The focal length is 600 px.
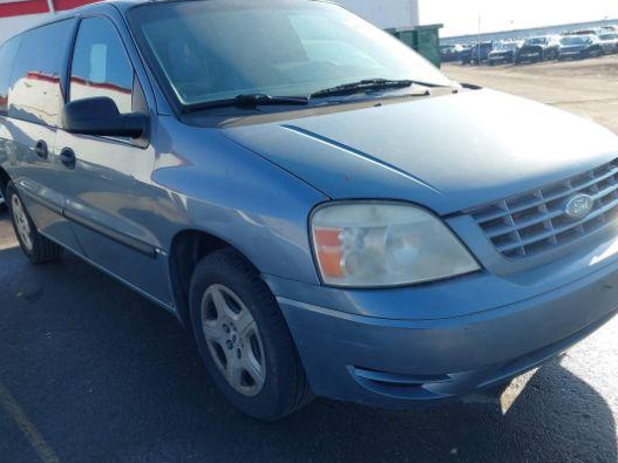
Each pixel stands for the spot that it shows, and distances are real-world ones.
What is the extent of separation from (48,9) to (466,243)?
60.0 feet

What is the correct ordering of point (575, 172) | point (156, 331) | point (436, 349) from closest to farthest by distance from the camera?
point (436, 349) < point (575, 172) < point (156, 331)

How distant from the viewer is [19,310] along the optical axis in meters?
4.26

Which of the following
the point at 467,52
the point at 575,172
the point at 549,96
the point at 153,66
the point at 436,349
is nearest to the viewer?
the point at 436,349

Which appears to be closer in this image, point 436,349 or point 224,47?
point 436,349

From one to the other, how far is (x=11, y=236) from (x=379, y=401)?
18.5 feet

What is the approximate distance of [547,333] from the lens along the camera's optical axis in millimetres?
2020

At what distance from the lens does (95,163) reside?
3208 mm

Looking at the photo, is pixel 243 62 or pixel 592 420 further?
pixel 243 62

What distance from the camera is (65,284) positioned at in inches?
185

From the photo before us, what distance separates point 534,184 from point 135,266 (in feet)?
6.75

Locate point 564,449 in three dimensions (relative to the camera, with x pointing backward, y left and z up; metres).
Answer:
(-2.31, -1.00, -0.86)

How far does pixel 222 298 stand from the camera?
2.55 m

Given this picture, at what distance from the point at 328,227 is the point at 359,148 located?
41 centimetres

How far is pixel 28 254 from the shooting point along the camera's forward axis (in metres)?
5.22

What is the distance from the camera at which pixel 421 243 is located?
6.40 feet

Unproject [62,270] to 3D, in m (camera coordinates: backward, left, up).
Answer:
(-5.04, 2.08, -0.33)

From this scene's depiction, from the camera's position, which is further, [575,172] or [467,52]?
[467,52]

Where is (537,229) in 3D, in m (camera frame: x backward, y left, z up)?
(-2.10, -0.81, 0.01)

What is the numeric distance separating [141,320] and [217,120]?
1.80 m

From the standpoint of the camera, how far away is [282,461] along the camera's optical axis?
7.86 ft

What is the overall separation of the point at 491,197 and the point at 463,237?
0.60ft

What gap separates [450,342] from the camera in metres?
1.87
